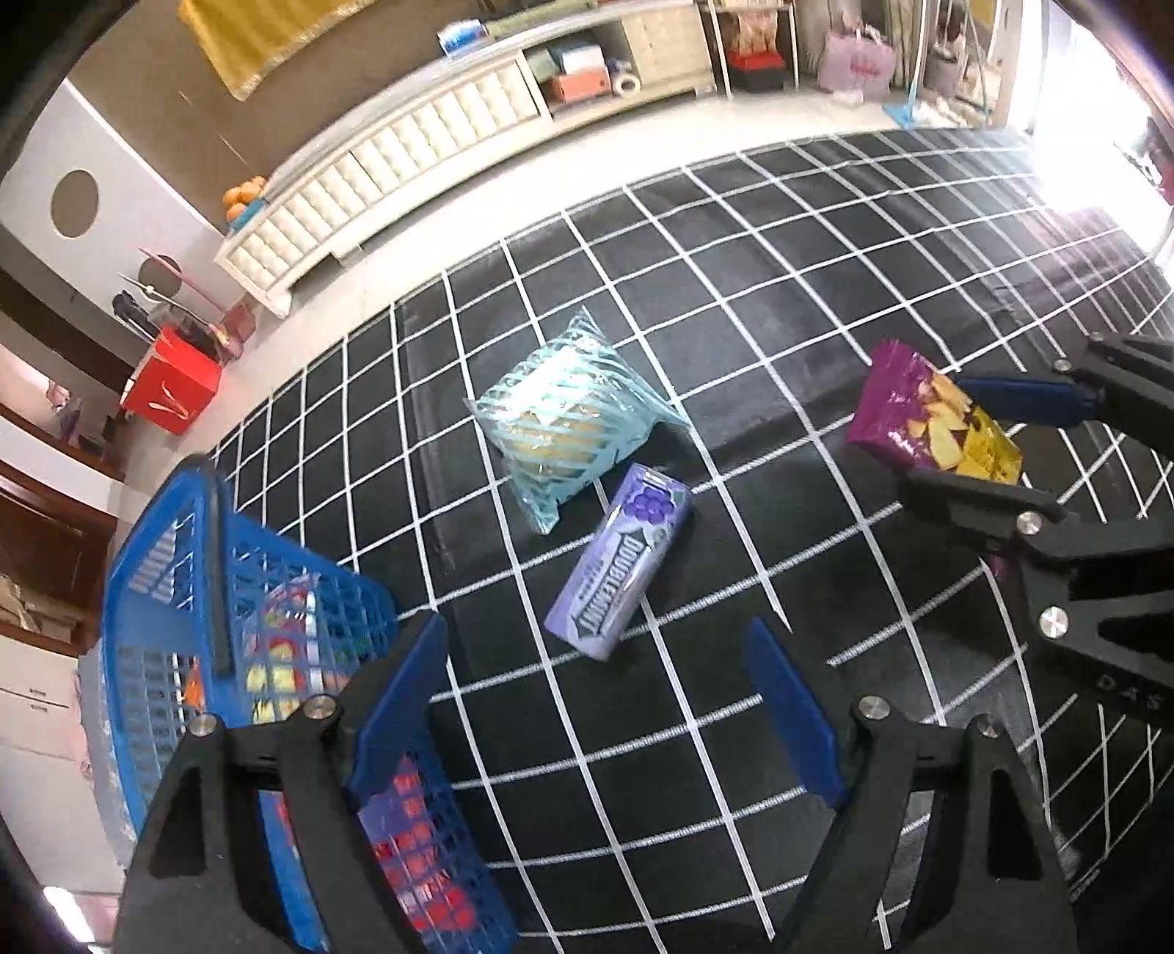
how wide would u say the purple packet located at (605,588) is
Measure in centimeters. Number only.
2.9
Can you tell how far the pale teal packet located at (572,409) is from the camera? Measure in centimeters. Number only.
19.0
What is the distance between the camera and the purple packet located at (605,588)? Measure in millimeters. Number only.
175
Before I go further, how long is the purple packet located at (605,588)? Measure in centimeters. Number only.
7.8
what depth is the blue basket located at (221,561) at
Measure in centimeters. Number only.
10.4
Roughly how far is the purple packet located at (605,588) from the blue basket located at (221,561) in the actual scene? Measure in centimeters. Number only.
14.1
